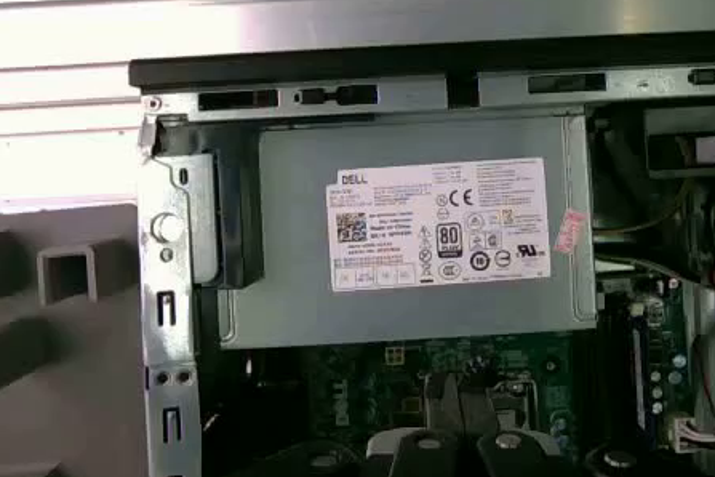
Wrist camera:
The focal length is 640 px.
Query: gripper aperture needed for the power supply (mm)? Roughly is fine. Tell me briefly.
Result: Roughly 106 mm.
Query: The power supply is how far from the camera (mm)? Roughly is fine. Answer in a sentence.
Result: The camera is 223 mm from the power supply.
